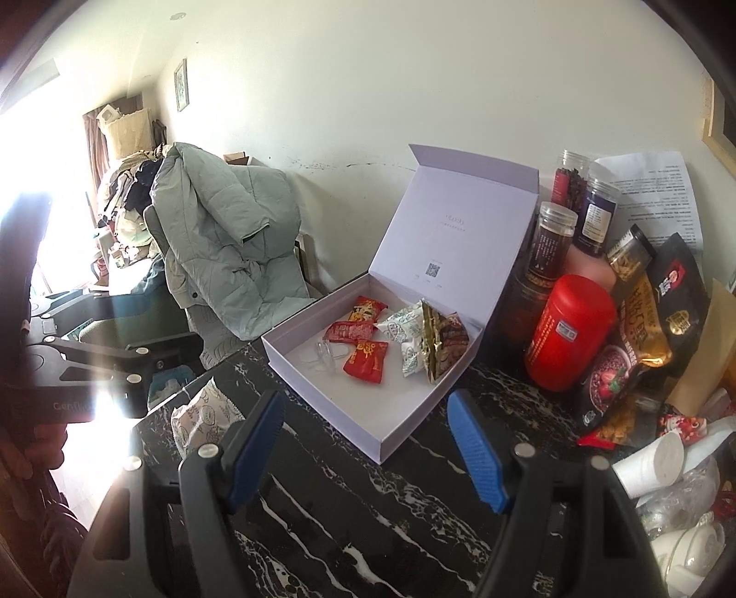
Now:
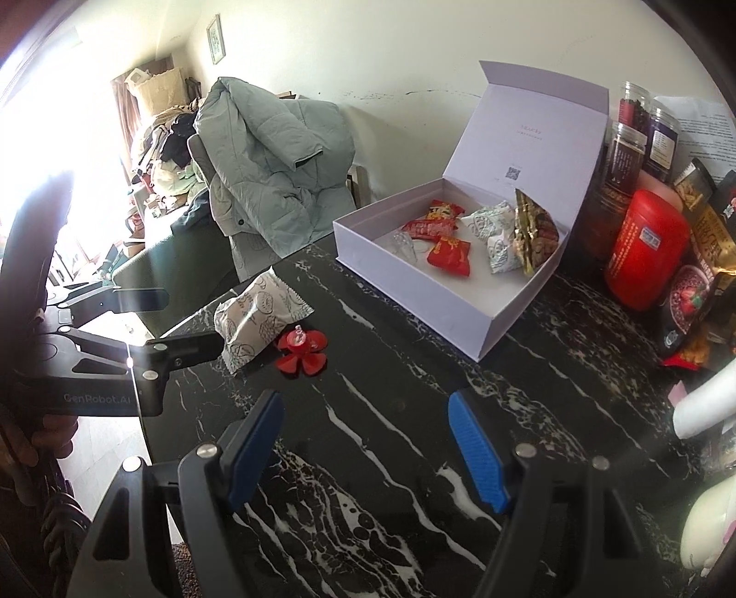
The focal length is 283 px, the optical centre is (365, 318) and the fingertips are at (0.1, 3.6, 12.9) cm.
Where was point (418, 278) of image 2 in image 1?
[325, 402]
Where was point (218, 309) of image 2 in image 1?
[173, 415]
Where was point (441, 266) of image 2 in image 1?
[356, 375]
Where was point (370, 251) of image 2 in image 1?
[289, 369]
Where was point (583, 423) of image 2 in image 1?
[476, 511]
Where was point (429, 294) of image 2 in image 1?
[334, 413]
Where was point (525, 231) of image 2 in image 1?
[430, 343]
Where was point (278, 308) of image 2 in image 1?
[219, 419]
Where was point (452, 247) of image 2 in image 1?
[367, 355]
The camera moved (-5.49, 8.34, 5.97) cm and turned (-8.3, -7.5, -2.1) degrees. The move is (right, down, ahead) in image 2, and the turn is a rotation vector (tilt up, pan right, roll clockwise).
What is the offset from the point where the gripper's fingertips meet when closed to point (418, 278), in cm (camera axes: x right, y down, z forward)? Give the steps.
In image 1: (325, 402)
Lens distortion: small
Corrected for the turn = (325, 402) rotated by (8.3, 7.5, 2.1) degrees = (361, 358)
Disparity in y = 358 - 278 = 80 px
Pixels from centre = 358 - 318 = 40 px
Depth = (focal length * move down - pixels from centre * move ahead) / disparity = (283 * 8.34 - 40 * 5.97) / 80 = (2360.22 - 238.8) / 80 = 2121.42 / 80 = 26.5 cm
Right of the camera = (x - centre x) * depth / focal length = (418 - 365) * 26.5 / 283 = 5.0 cm
Down from the camera = (y - centre y) * depth / focal length = (278 - 318) * 26.5 / 283 = -3.7 cm
Offset = (right, down, depth) - fingertips = (5.0, -3.7, 26.5) - (0.1, 3.6, 12.9) = (4.9, -7.3, 13.6) cm
Is that point where the fingertips would close? no
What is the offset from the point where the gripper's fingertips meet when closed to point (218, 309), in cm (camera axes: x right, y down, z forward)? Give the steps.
In image 1: (173, 415)
Lens distortion: too large to triangulate
Depth: about 28.3 cm
Right of the camera: about -16.2 cm
Down from the camera: about -1.0 cm
Offset = (right, down, depth) - fingertips = (-16.2, -1.0, 28.3) - (0.1, 3.6, 12.9) = (-16.3, -4.6, 15.4) cm
Is that point where the fingertips would close? no
